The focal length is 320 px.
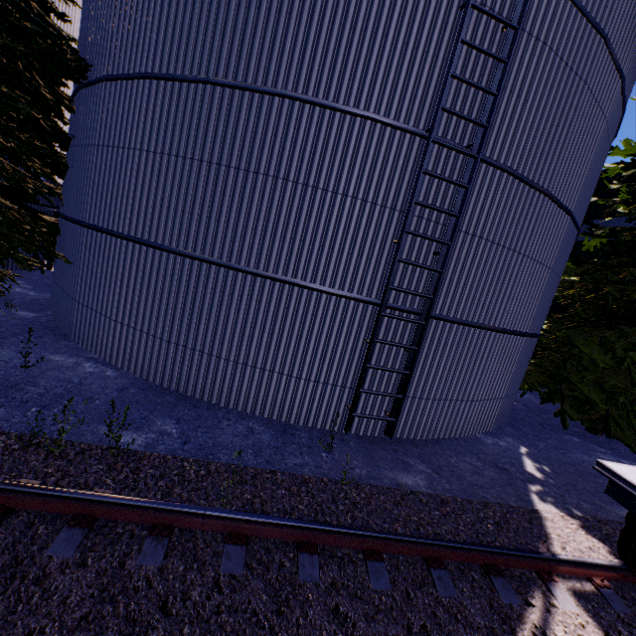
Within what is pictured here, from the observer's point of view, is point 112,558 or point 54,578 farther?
point 112,558

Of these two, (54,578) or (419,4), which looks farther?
(419,4)

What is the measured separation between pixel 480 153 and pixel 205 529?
685 centimetres

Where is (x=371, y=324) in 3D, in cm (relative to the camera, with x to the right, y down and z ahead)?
(105, 13, 626)

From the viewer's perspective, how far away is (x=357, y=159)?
5625 mm

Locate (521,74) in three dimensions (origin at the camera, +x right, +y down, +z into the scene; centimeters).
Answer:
(373, -448, 584)

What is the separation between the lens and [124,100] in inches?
255

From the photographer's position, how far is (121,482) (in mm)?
3811

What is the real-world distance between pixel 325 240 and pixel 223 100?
3081 mm

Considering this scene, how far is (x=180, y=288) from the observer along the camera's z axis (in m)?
6.30

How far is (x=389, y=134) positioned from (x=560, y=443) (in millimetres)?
9577

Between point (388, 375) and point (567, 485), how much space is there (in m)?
4.60

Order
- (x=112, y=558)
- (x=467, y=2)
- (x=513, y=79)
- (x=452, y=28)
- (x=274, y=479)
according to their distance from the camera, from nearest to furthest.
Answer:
(x=112, y=558), (x=274, y=479), (x=467, y=2), (x=452, y=28), (x=513, y=79)

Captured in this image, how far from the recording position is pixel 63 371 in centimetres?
625

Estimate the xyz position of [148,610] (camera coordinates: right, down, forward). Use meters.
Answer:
(-1.40, 2.42, 2.63)

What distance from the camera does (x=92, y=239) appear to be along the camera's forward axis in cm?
717

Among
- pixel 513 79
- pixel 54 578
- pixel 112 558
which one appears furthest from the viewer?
pixel 513 79

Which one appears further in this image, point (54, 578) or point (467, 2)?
point (467, 2)

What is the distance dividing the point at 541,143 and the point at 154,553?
9049 millimetres

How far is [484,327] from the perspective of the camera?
7082 millimetres

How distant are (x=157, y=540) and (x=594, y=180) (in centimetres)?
1191

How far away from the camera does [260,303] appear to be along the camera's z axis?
20.0ft

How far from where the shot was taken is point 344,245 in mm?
5891
